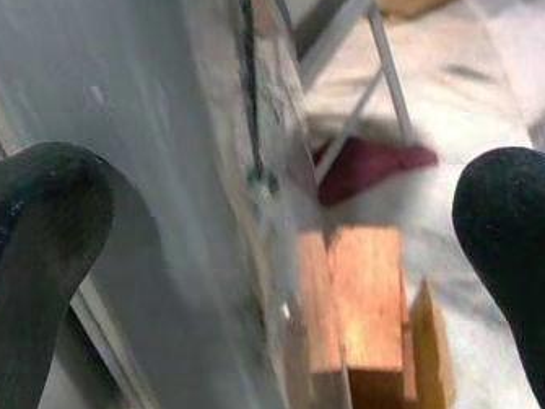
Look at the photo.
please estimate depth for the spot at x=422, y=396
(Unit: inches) 33.5 inches
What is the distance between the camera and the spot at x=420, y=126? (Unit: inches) 46.8 inches
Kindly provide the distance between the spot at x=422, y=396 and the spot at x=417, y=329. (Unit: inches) 3.6 inches
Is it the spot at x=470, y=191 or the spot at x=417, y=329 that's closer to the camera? the spot at x=470, y=191
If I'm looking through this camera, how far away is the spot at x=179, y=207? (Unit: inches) 4.2 inches
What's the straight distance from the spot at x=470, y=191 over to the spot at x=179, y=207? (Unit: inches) 1.8 inches
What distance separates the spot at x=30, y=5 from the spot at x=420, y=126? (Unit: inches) 45.2 inches
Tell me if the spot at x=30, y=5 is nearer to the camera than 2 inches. nope
